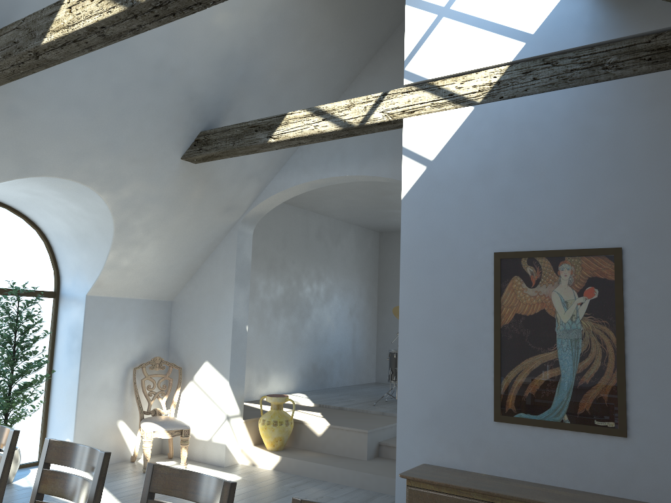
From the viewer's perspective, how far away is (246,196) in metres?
6.45

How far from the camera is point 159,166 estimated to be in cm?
542

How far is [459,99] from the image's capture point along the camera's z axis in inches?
157

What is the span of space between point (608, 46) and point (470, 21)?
0.94 metres

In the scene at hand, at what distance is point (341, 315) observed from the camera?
33.9 ft

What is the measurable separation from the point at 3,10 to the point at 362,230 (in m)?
7.88

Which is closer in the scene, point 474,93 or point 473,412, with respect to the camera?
point 473,412

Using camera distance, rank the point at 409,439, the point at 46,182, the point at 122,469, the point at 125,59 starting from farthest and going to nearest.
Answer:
the point at 122,469, the point at 46,182, the point at 125,59, the point at 409,439

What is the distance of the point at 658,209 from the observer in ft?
10.6

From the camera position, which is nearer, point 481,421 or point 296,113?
point 481,421

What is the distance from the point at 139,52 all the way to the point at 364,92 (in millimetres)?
2347

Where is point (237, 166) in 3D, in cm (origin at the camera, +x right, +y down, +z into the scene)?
(-101, -88, 601)

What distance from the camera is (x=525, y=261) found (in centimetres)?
359

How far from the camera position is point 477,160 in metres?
3.85

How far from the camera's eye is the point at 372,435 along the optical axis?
635cm

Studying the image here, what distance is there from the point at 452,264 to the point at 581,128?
1.15 metres

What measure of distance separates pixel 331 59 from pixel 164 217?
7.58 feet

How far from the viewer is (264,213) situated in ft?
22.3

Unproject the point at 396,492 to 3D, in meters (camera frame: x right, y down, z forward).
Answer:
(0.41, 1.60, 3.87)

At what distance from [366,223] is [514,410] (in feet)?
24.0

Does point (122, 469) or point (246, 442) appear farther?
point (246, 442)

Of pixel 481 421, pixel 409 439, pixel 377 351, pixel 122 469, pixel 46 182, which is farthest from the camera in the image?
pixel 377 351

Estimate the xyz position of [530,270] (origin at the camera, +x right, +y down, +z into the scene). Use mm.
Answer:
(1196, 115, 3565)
